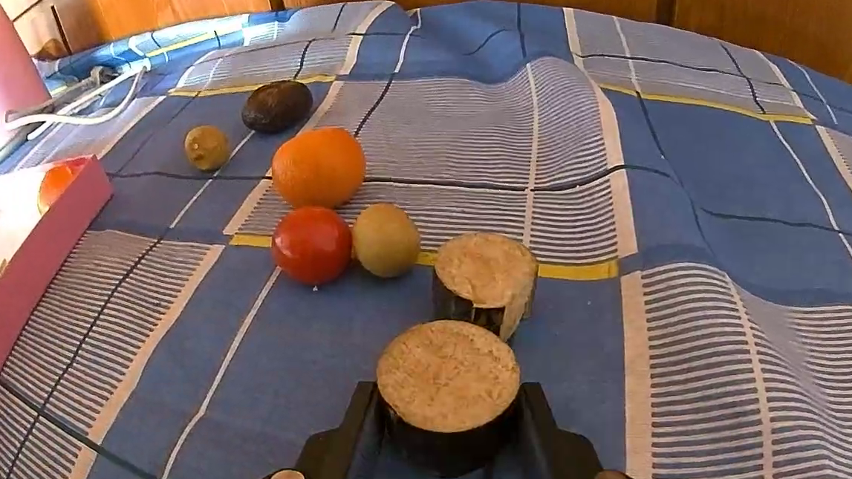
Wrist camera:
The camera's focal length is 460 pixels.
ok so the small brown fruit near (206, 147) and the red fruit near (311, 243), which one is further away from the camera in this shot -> the small brown fruit
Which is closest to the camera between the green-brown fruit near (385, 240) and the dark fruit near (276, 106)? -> the green-brown fruit
